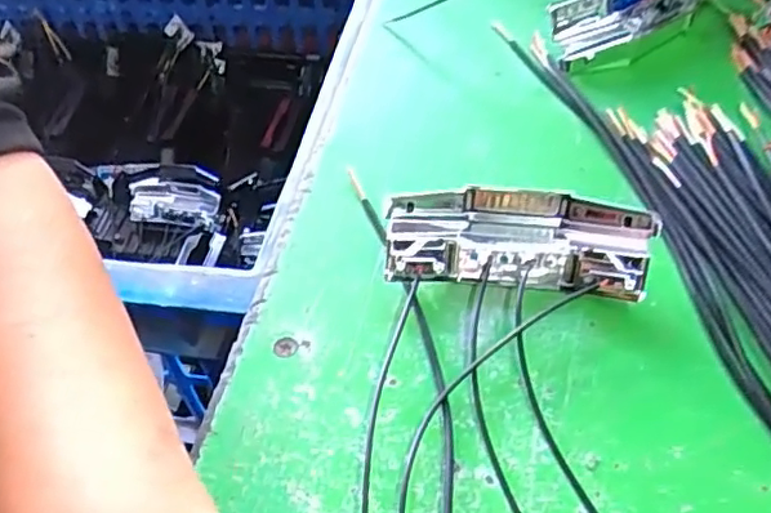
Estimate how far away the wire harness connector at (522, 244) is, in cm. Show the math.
Edges: (386, 229), (649, 251)
Physical span ~ 10.3 cm
Span in pixels = sqrt((649 - 386)**2 + (251 - 229)**2) = 264 px
Focal length ~ 720 px
Depth = focal length * physical span / span in pixels = 720 * 10.3 / 264 = 28.1 cm
